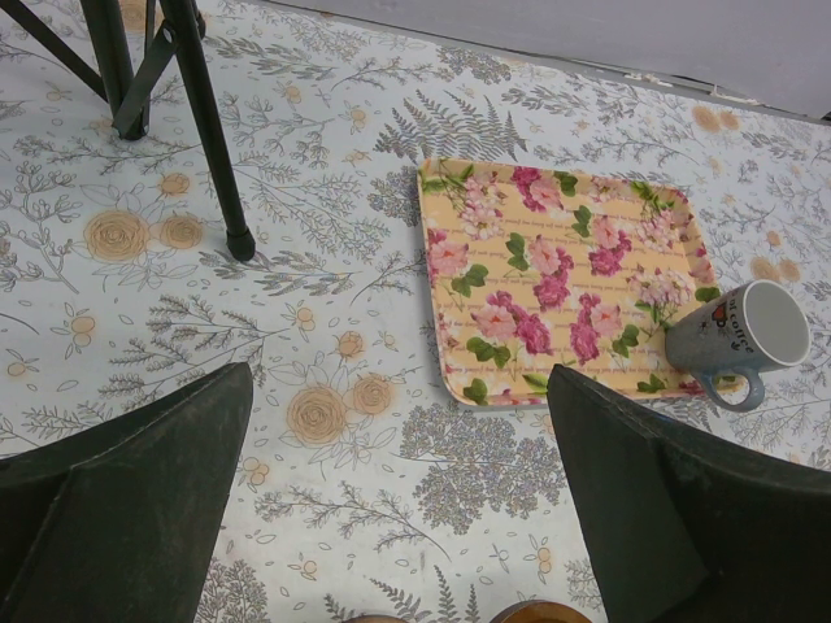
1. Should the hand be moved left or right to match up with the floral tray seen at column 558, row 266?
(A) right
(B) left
A
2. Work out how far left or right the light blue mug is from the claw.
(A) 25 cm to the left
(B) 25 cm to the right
B
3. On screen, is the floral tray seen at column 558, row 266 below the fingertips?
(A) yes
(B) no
B
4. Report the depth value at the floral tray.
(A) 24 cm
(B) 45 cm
B
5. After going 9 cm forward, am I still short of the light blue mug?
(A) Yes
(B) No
A
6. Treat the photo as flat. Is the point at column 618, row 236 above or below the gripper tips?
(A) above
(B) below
A
